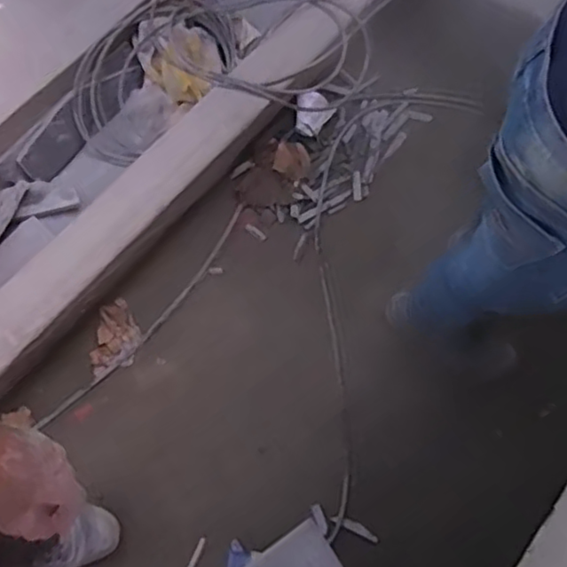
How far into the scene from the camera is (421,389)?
146.4 centimetres

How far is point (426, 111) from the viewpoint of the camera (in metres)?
1.766

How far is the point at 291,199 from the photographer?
157.6cm

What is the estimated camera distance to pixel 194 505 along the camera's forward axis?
1.371 m

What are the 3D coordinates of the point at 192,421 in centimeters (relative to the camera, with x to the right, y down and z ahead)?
(-20.5, 30.0, 139.3)

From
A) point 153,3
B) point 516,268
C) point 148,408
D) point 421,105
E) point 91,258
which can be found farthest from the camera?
point 421,105

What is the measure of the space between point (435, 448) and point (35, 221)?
1059 millimetres

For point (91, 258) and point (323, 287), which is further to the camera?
point (323, 287)

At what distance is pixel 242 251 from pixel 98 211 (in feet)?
1.282

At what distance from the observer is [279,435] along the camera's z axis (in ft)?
4.659

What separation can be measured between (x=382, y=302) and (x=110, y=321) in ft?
2.061

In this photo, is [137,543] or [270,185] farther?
[270,185]

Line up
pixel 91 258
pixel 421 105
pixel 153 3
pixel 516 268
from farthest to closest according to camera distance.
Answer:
pixel 421 105 > pixel 153 3 > pixel 91 258 > pixel 516 268

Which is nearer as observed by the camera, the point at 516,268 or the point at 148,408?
the point at 516,268

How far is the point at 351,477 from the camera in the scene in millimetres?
1424

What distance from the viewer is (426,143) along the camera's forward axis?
5.320 ft

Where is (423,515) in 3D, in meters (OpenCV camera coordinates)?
(0.287, 0.487, 1.427)

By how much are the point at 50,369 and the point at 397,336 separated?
0.778 meters

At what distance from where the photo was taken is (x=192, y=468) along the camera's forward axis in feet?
4.532

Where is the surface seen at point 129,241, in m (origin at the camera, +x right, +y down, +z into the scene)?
(-0.321, -0.087, 1.278)

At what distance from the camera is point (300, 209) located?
62.66 inches

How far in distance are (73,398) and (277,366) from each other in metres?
0.458

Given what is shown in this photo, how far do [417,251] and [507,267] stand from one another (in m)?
0.647
